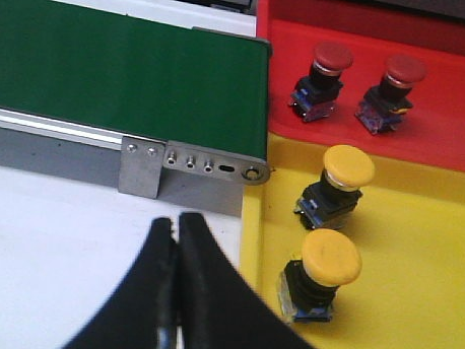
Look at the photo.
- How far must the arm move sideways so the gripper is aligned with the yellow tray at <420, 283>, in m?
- right: 0.186 m
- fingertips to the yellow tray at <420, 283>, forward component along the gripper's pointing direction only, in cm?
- 22.4 cm
